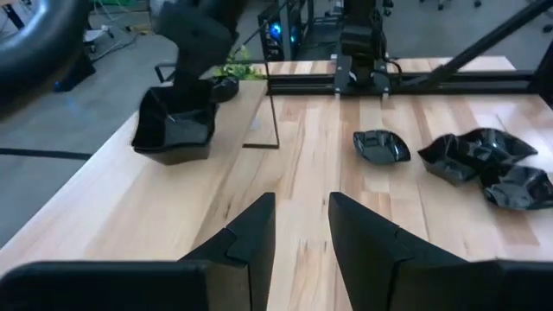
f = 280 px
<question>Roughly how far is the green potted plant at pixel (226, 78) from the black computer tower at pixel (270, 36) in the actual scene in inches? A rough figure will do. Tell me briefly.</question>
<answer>94 inches or so.</answer>
